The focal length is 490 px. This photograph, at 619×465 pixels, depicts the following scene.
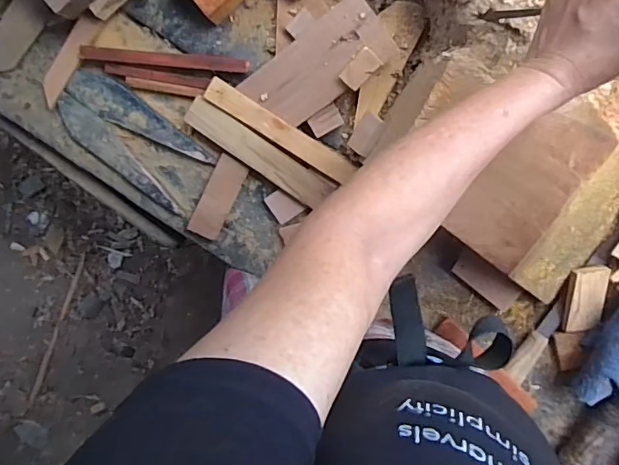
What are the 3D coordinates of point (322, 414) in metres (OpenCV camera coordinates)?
(0.006, 0.081, 0.232)

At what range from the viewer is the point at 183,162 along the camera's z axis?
0.658 m

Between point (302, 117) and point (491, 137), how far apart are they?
31.6cm

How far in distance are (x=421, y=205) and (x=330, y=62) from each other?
12.55 inches

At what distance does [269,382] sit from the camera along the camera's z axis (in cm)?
21.4

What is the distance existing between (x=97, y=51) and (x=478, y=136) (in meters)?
0.506

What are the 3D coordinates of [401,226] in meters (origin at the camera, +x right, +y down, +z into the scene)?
(0.061, -0.005, 0.329)

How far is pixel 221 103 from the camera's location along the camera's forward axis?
1.991 feet

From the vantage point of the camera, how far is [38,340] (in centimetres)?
141.3

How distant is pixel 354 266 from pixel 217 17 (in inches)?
18.03

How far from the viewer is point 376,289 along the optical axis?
0.312 m

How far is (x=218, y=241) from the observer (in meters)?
0.676

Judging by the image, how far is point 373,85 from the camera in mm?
609

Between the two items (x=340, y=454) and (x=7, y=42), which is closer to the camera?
(x=340, y=454)

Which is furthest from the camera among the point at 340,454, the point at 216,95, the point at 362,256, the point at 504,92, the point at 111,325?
the point at 111,325

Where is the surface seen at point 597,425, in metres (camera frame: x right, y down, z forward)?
(0.379, 0.251, 0.680)

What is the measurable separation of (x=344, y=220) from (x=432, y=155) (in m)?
0.083

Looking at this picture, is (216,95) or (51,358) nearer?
(216,95)

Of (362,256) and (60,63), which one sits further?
(60,63)

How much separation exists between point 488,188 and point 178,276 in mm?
975

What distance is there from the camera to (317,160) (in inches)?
25.31

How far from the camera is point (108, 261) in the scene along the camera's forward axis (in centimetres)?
134.2

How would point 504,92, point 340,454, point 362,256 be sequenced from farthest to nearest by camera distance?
point 504,92, point 362,256, point 340,454
